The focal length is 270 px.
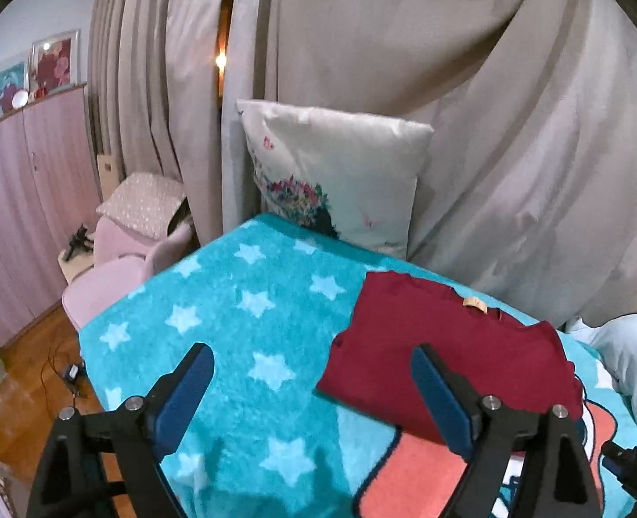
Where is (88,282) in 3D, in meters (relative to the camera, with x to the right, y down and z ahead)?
(-0.898, 0.081, 0.769)

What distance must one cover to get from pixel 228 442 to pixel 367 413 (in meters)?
0.154

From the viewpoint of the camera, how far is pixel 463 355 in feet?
0.969

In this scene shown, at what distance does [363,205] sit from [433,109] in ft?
0.785

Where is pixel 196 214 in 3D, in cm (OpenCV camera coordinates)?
(-38.6, -14.3, 78.5)

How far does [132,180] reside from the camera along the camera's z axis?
38.14 inches

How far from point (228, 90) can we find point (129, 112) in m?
0.781

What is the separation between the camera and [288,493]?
0.182 meters

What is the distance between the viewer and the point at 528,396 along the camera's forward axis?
0.217 m

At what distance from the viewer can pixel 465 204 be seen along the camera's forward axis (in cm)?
43.1

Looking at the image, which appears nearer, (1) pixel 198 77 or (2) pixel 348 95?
(2) pixel 348 95

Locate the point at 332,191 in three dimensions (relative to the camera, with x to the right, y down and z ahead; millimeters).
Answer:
(22, -110, 431)

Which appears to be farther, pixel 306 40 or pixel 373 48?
pixel 306 40

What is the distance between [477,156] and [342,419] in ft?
1.388

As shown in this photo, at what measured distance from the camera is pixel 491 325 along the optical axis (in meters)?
0.345

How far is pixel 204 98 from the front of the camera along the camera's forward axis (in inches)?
21.62

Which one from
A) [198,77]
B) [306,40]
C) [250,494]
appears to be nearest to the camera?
[250,494]

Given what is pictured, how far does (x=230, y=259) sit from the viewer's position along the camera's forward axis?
45.6cm

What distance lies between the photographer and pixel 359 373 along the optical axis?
0.935ft

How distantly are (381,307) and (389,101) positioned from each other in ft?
1.208

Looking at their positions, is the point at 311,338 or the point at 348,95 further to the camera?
the point at 348,95

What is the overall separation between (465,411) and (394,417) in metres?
0.227

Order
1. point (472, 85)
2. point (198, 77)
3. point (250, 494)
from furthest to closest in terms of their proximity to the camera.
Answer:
point (198, 77)
point (472, 85)
point (250, 494)
